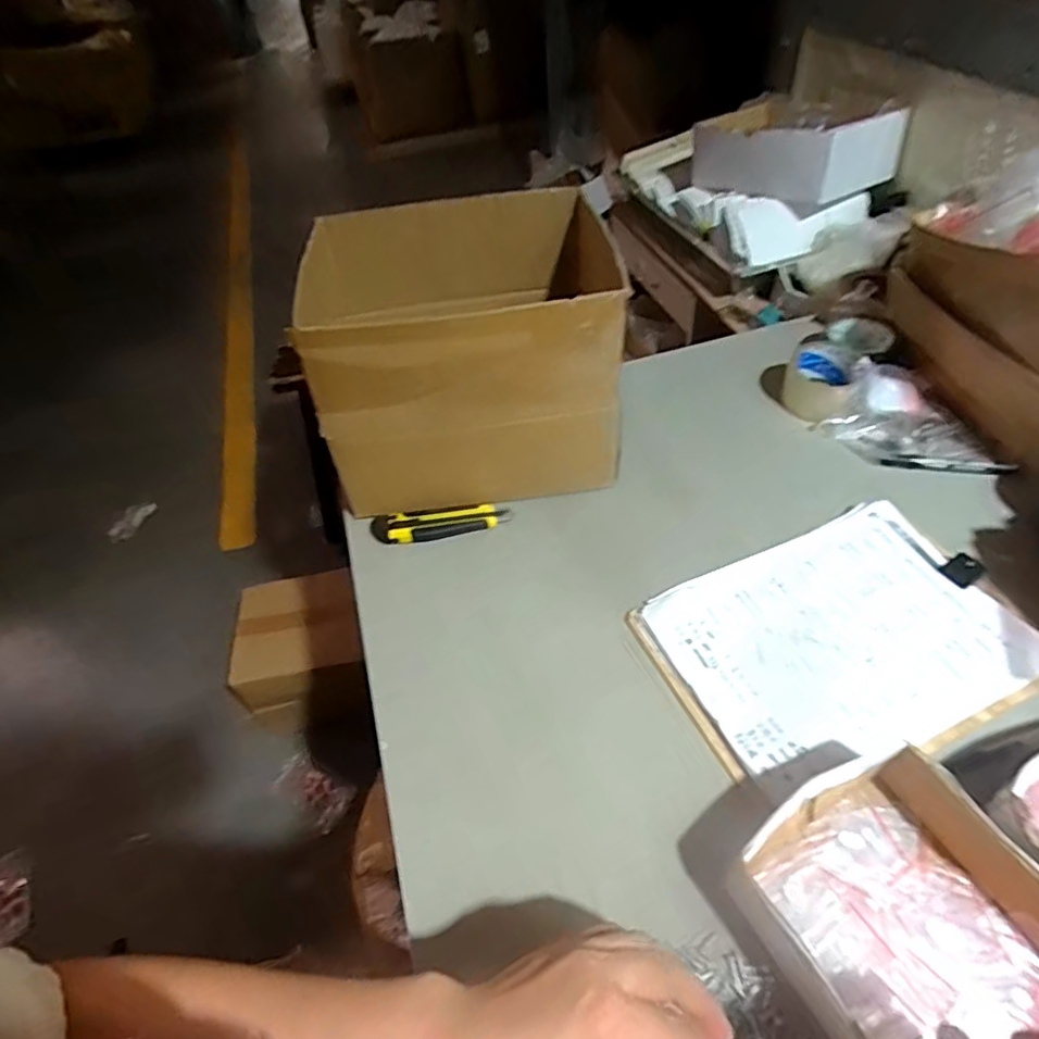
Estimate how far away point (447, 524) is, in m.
0.691
